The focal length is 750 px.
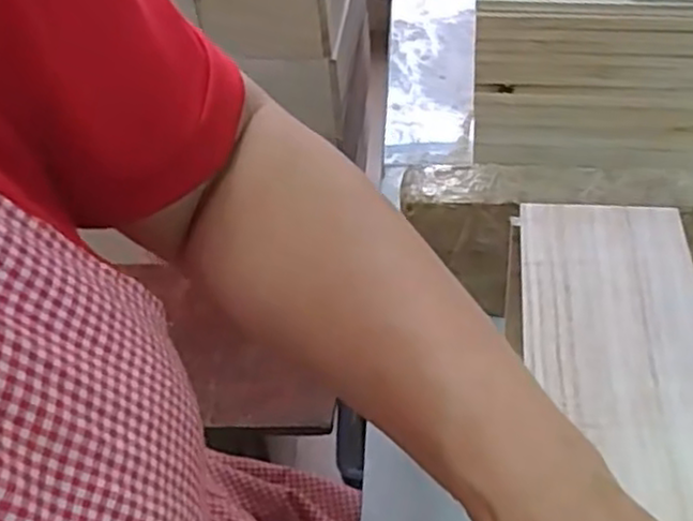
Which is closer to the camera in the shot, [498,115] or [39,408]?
[39,408]

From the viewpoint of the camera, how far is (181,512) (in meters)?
0.23

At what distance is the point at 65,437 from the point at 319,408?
0.59 metres

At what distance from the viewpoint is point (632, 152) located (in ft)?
1.79

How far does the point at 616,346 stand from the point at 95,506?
22.7 cm

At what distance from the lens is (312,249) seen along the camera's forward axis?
284mm

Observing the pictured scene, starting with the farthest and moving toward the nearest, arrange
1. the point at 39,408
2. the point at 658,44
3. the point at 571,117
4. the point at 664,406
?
the point at 571,117, the point at 658,44, the point at 664,406, the point at 39,408

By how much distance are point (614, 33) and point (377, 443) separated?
308 millimetres

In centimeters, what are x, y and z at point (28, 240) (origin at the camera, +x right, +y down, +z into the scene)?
(-8.4, -0.4, 21.5)

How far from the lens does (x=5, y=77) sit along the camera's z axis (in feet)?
0.77

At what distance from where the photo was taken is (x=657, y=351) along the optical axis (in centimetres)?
32.0

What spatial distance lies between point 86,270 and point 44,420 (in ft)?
0.17

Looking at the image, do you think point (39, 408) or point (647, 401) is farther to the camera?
point (647, 401)

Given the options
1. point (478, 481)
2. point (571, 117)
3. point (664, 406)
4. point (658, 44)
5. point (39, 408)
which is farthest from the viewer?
point (571, 117)

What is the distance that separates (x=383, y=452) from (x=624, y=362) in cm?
18.4

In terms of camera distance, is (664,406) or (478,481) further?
(664,406)

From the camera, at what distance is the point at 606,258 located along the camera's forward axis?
37.3 centimetres

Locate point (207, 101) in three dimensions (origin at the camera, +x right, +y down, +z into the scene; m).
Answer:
(-0.050, -0.058, 0.292)

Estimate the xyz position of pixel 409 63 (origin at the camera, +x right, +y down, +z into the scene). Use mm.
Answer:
(74, -215, 843)

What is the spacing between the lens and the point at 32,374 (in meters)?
0.20

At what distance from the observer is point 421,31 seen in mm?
893

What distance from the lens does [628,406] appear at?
298mm

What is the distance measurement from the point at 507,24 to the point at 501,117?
69mm
